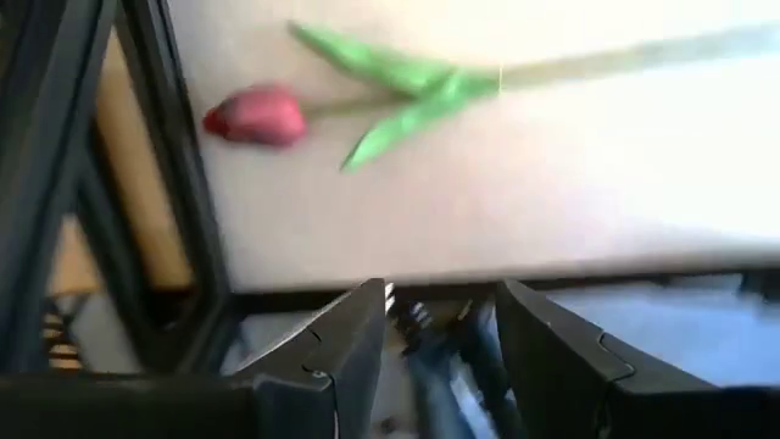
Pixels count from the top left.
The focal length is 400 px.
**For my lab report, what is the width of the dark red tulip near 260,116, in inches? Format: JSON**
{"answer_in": 1.2}

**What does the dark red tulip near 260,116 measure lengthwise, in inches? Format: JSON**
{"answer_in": 2.0}

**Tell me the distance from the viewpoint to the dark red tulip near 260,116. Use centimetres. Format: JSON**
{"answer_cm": 19.9}

